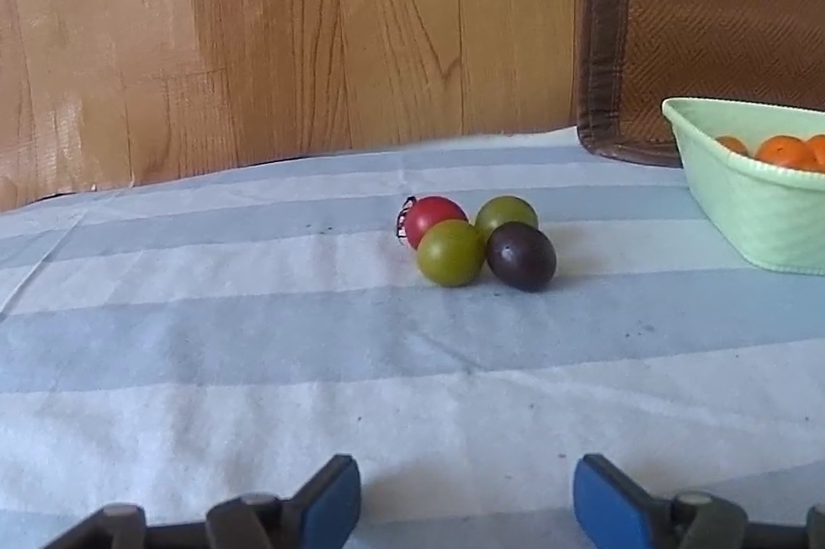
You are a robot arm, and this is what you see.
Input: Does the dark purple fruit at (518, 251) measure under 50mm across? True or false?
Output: True
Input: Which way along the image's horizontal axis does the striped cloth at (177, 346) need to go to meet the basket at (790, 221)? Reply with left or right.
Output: Right
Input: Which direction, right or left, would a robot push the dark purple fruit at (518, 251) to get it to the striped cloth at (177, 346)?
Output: Left
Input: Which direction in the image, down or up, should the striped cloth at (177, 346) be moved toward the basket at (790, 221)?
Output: Up
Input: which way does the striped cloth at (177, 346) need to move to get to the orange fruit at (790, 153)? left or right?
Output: Right
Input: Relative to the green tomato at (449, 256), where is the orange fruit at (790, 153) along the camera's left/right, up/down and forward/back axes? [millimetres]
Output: Right 200mm, up 75mm, forward 86mm
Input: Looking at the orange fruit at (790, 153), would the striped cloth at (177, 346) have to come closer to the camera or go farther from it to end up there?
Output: Farther
